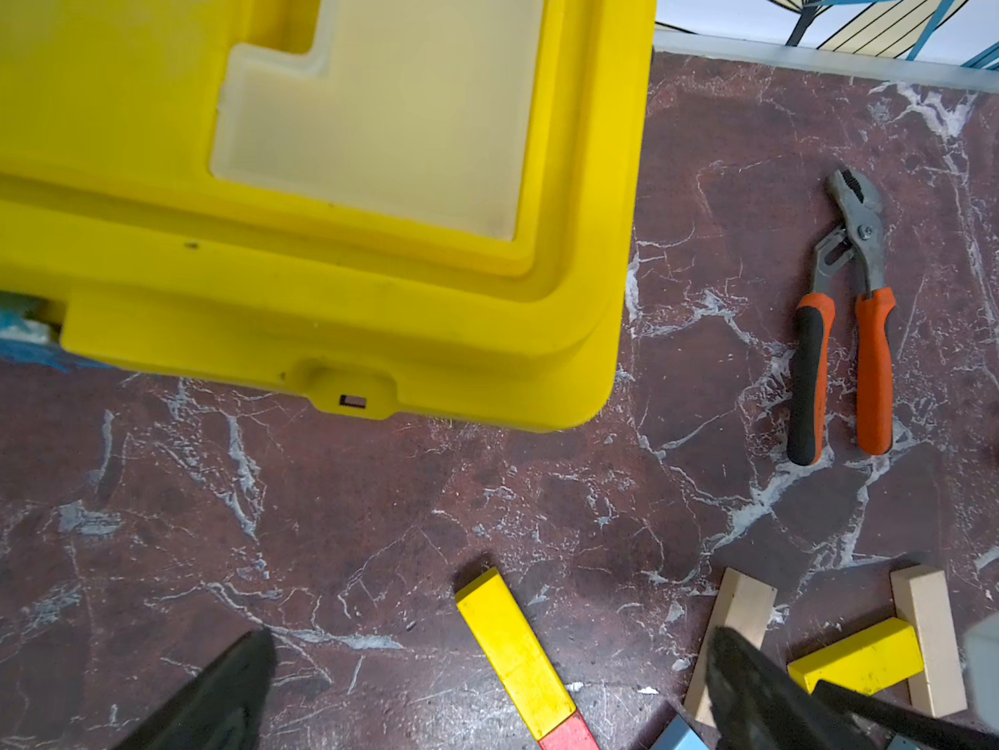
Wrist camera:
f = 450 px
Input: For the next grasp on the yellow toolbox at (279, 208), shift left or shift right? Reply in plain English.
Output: To center on the yellow toolbox at (279, 208), the arm must translate left.
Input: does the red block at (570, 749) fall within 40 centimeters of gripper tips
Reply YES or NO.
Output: YES
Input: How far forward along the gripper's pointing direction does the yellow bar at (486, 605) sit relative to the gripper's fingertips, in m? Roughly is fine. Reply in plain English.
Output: The forward offset of the yellow bar at (486, 605) from the gripper's fingertips along the approach axis is 0.12 meters.
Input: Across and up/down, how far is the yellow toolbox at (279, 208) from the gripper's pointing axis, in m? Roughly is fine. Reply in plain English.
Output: The alignment correction needed for the yellow toolbox at (279, 208) in the gripper frame is 0.05 meters left and 0.08 meters up.
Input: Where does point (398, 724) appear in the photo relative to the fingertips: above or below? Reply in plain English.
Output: In the photo, point (398, 724) is below the fingertips.
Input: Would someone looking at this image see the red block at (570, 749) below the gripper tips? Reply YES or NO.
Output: YES.
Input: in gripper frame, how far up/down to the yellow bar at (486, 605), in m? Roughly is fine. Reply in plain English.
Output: In the gripper frame, the vertical correction needed to align with the yellow bar at (486, 605) is 0.13 meters down.
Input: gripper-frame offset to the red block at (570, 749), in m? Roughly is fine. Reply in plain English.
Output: The fingertips will meet the red block at (570, 749) after a gripper-frame move of 0.05 meters right, 0.21 meters down and 0.08 meters forward.
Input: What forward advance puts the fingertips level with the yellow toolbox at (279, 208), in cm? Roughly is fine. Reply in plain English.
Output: The approach-axis offset between the TCP and the yellow toolbox at (279, 208) is 4 centimeters.
